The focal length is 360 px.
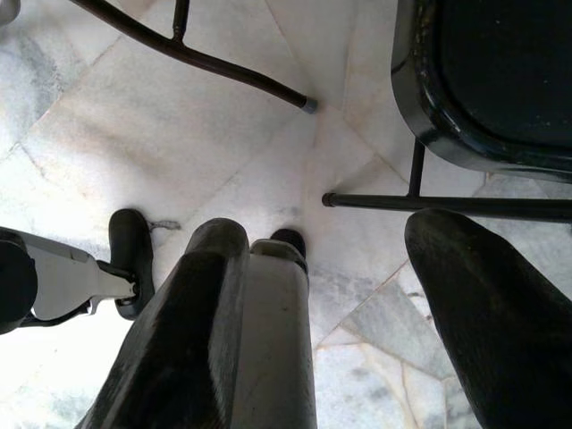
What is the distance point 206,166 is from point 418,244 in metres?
0.578

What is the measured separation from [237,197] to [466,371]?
582mm

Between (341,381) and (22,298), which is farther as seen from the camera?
(341,381)

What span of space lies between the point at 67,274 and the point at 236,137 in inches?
13.91

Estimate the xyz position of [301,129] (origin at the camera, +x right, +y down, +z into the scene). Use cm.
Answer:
(2.9, -14.1, 63.3)

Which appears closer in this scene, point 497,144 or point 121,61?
point 497,144

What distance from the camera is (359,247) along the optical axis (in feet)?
2.082

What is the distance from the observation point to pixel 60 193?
25.75 inches

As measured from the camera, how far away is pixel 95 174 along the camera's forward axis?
64.9 centimetres

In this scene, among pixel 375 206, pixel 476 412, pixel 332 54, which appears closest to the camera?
pixel 476 412

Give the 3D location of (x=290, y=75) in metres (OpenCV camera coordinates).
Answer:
(0.010, -0.234, 0.632)

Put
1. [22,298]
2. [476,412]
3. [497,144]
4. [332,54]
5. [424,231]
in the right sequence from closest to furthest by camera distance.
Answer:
[476,412] < [424,231] < [497,144] < [22,298] < [332,54]

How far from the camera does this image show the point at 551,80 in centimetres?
22.5

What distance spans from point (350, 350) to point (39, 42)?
788 mm

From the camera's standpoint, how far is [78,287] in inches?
15.99

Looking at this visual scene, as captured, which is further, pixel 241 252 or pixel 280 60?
pixel 280 60

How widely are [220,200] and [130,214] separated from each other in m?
0.159

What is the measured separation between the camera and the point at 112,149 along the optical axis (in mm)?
646

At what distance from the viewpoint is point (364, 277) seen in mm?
636

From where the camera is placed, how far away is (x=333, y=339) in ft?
2.105

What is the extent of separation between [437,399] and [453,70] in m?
0.609

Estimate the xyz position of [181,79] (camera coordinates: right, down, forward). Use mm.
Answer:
(-183, -229, 637)

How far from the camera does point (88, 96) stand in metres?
0.647
